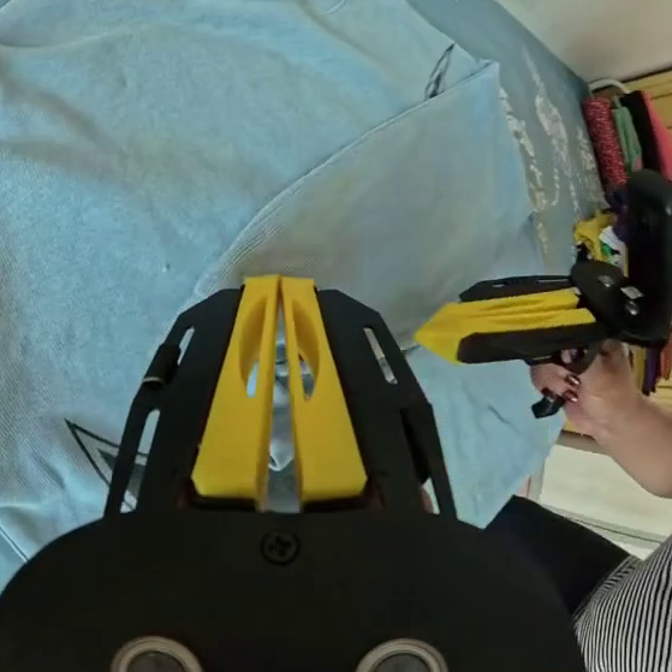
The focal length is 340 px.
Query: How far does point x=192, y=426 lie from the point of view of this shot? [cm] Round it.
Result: Relative to the camera, point x=192, y=426 sits at a depth of 7 cm.
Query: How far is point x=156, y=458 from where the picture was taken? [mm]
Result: Looking through the camera, point x=156, y=458 is about 63 mm away.
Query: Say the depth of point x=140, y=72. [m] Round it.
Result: In camera coordinates, point x=140, y=72 has a depth of 0.13 m.
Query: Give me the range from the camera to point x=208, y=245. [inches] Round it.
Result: Point x=208, y=245 sits 6 in from the camera.
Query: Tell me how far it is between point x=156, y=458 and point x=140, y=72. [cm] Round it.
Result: The Euclidean distance from point x=156, y=458 to point x=140, y=72 measures 20 cm.
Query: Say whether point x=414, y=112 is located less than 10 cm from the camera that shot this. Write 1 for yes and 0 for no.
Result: 0
